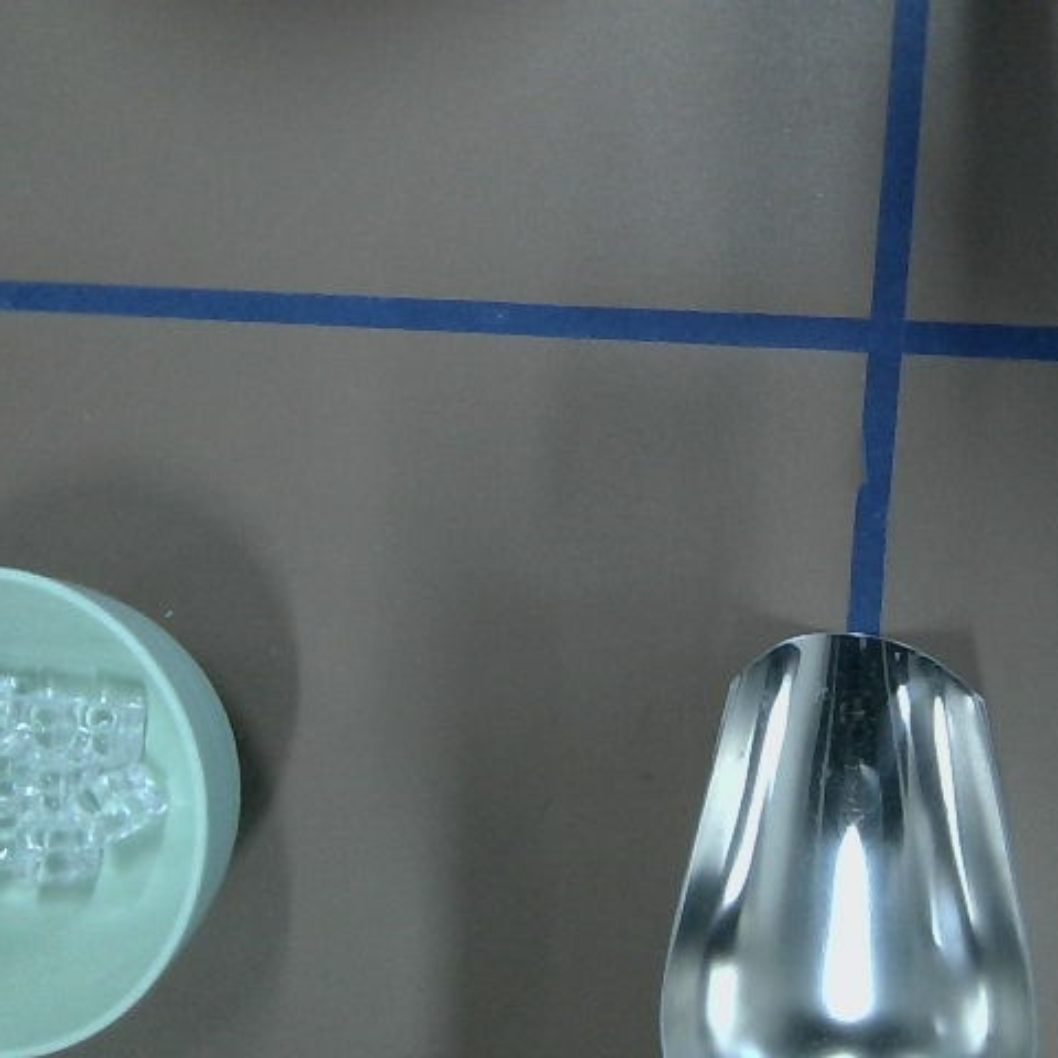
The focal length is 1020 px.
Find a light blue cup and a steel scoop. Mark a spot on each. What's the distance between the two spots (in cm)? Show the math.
Light blue cup: at (62, 959), depth ≈ 31.8 cm
Steel scoop: at (851, 926), depth ≈ 27.8 cm
Difference in the image plane ≈ 24.2 cm
Depth difference = 31.8 - 27.8 = 4.0 cm
Straight-line distance = √(difference in the image plane² + depth difference²) = √(24.2² + 4.0²) = 24.5 cm
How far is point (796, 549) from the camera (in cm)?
30.9
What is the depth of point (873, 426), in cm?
30.6
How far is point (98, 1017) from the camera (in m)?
0.290
